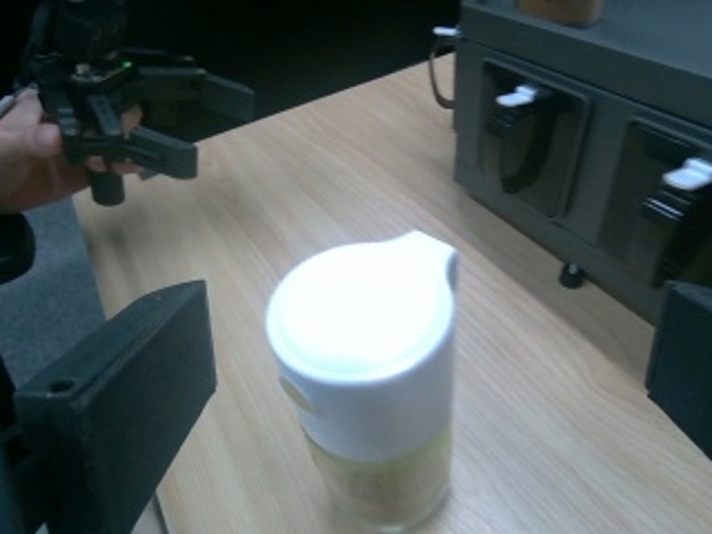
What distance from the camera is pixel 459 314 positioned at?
33.9cm

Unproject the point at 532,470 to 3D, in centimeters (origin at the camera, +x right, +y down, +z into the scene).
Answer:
(9.4, 10.8, 24.9)

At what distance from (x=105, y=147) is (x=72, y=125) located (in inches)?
1.04

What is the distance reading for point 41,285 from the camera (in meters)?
1.439

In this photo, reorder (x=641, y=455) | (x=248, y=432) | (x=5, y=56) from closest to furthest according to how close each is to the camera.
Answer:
(x=641, y=455), (x=248, y=432), (x=5, y=56)

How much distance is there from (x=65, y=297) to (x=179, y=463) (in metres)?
1.313

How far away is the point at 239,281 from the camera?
15.65 inches

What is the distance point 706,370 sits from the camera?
0.076 metres

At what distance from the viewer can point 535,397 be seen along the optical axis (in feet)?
0.922

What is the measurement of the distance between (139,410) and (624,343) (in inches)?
12.03

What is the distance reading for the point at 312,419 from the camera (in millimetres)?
179

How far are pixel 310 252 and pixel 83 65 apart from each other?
225 mm

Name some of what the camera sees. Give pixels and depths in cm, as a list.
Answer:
- white-capped jar [366, 377]: 15.5 cm
- counter [537, 410]: 27.4 cm

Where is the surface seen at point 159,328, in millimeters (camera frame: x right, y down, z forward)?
(-30, 9, 76)

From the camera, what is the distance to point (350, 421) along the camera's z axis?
0.170m

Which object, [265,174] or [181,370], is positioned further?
[265,174]

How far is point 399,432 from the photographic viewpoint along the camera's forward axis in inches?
6.96

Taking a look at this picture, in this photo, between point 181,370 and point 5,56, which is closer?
point 181,370
